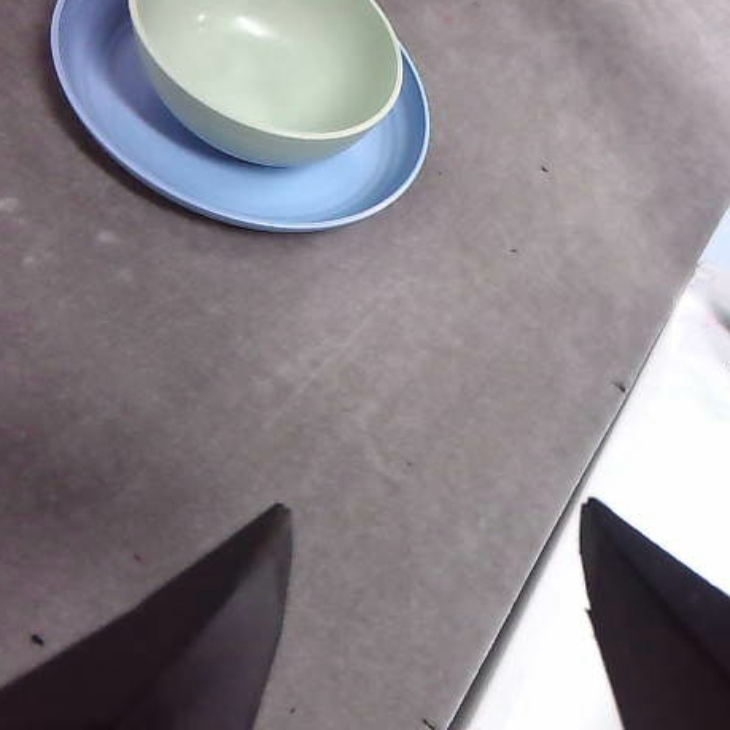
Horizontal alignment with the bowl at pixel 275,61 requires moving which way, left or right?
Left.

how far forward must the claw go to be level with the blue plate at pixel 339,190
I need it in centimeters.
30.6cm.

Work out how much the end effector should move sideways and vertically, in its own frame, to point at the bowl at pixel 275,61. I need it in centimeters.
9.7cm left, then 8.1cm up.

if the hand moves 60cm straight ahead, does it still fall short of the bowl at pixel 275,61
No.

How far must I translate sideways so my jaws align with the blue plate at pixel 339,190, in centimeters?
5.6cm left.

